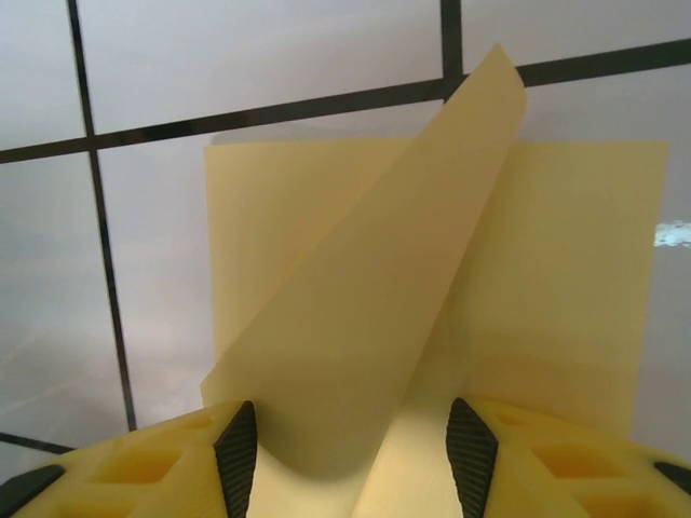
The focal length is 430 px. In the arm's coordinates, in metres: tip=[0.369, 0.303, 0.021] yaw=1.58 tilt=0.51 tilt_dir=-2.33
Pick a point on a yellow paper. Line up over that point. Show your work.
Yellow paper: at (325, 360)
Going straight down, the gripper lands at: (364, 409)
Gap right in the image ≈ -0.008 m
Gap up in the image ≈ 0.011 m
Image right, in the arm's axes = (cos(yaw), sin(yaw)) = (cos(1.58), sin(1.58)) = (-0.009, 1.000)
Image up, in the arm's axes = (-sin(yaw), cos(yaw)) = (-1.000, -0.009)
Move = gap right · image right + gap up · image up = -0.008 · (-0.009, 1.000) + 0.011 · (-1.000, -0.009) = (-0.011, -0.008) m
Goal = tip + move = (0.369, 0.303) + (-0.011, -0.008) = (0.358, 0.295) m
Distance to move = √((-0.011)² + (-0.008)²) = 0.014 m
Lined up to begin with (within 0.02 m)? 0.014 < 0.02, so yes
